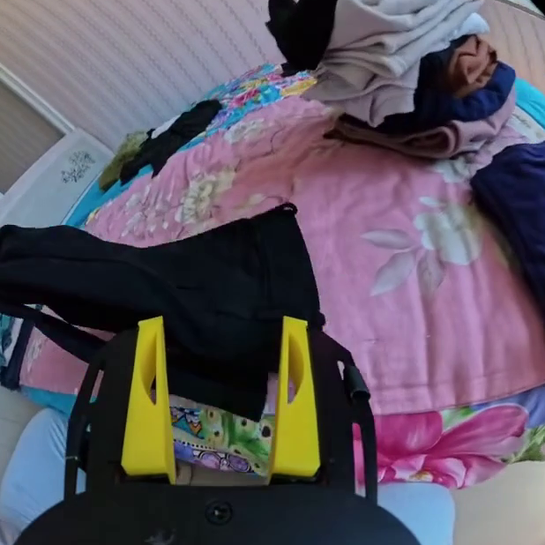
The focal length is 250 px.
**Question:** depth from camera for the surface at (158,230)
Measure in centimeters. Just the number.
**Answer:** 51.9

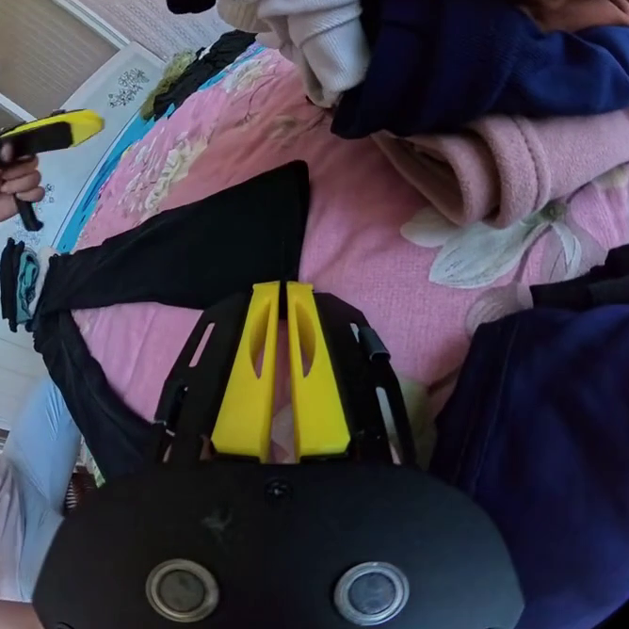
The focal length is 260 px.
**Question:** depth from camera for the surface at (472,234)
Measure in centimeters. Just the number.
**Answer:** 11.4

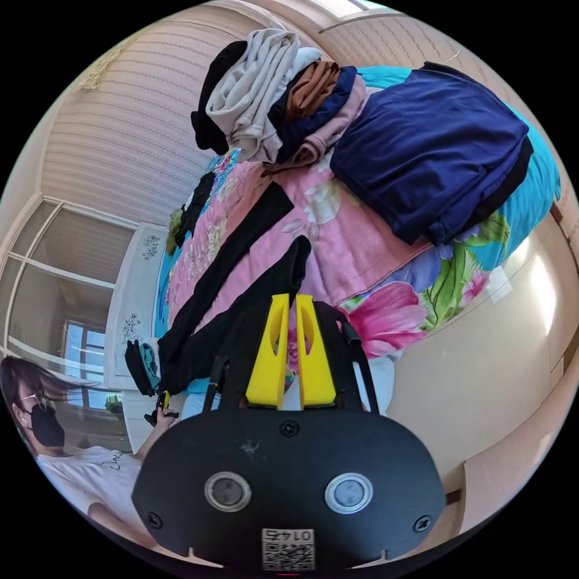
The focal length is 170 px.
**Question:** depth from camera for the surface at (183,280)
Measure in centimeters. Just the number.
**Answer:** 77.5

